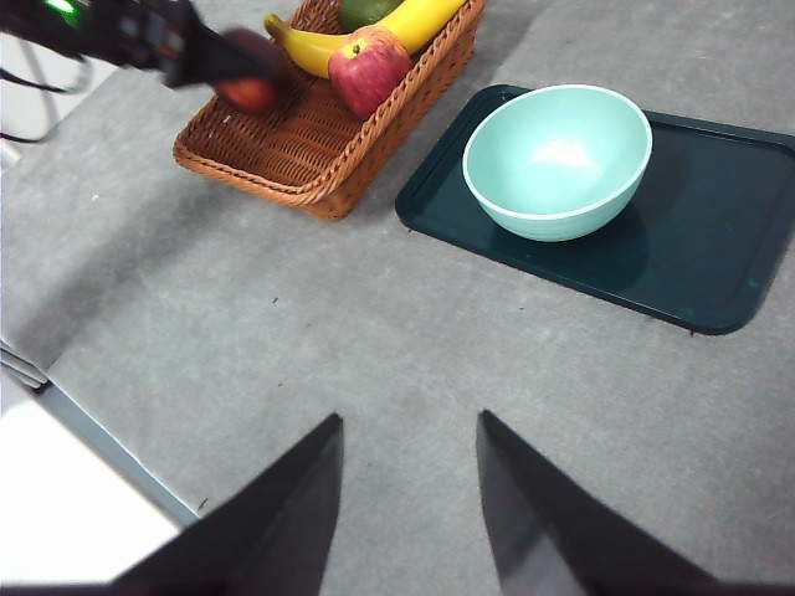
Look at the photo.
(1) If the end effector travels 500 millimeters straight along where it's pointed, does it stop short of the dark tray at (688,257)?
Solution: no
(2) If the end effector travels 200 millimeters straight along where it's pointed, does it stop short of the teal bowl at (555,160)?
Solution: yes
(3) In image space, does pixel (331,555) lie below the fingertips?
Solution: Yes.
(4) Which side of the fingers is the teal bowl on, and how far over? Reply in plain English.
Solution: Best guess: 111 millimeters to the right.
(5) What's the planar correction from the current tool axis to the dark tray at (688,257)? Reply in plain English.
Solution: It's 180 millimeters to the right and 35 millimeters down.
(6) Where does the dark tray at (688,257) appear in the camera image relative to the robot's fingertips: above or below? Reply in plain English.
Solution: The dark tray at (688,257) appears above the robot's fingertips in the camera image.
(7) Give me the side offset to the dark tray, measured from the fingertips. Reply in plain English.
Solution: Should be 180 millimeters to the right.
